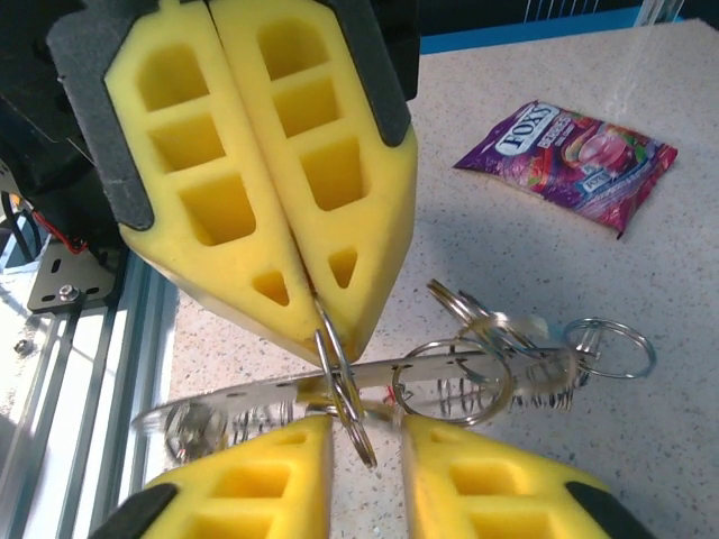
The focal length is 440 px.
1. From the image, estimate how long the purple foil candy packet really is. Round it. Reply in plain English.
The real-world length of the purple foil candy packet comes to approximately 16 cm.
